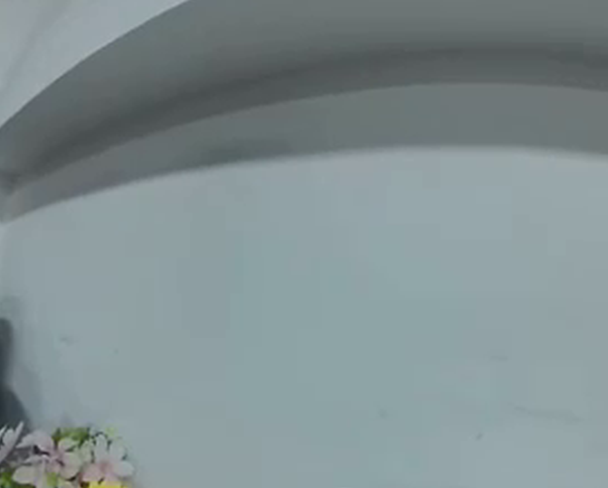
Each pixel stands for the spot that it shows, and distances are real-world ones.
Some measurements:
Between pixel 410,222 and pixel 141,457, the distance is 49.7 centimetres.
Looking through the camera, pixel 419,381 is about 30.0 centimetres away.
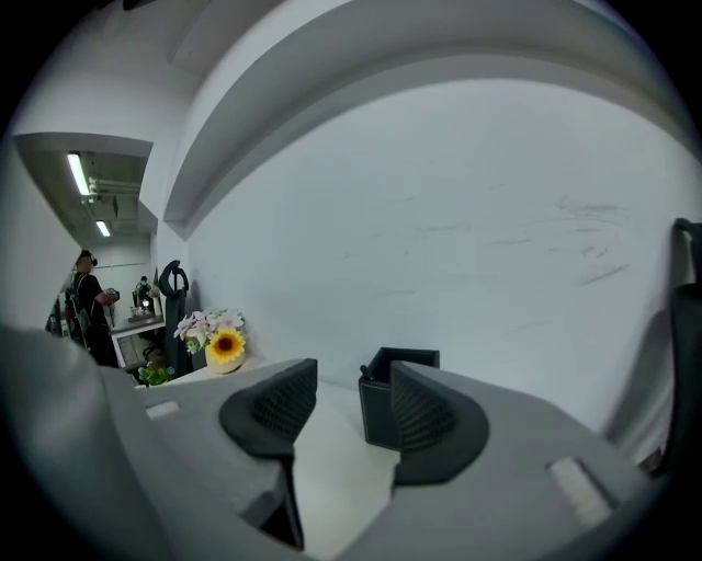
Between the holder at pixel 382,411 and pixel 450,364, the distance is 13.6 centimetres.
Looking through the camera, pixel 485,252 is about 18.8 centimetres away.
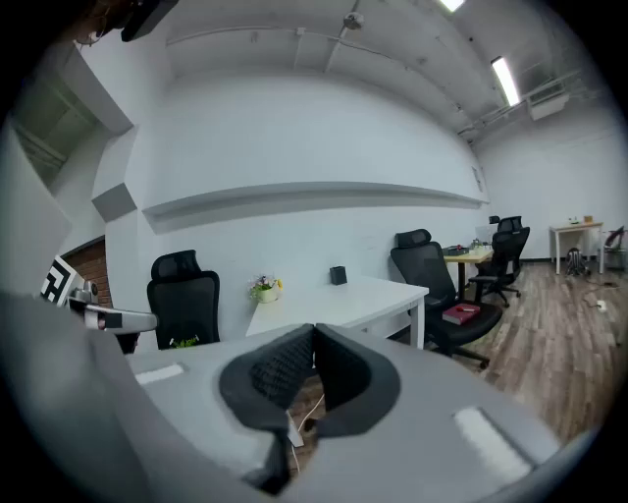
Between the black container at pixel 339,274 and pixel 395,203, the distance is 96.8 centimetres.
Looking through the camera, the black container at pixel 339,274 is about 100.2 centimetres away.
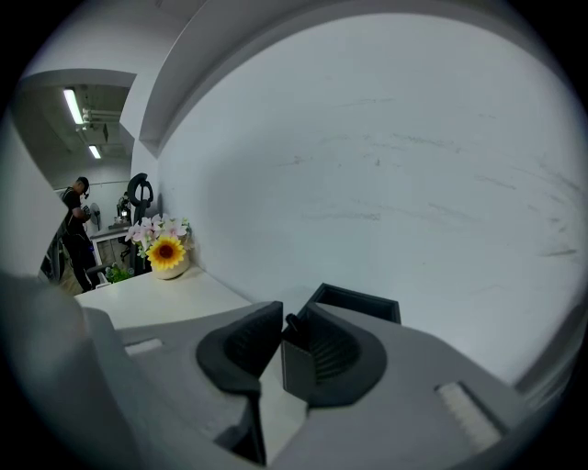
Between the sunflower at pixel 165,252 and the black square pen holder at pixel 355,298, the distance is 42.5 centimetres.
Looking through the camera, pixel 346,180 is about 14.6 centimetres away.
